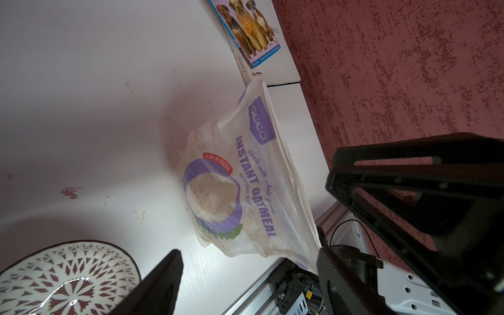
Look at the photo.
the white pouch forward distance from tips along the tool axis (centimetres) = 7.8
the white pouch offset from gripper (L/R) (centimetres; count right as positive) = -0.8
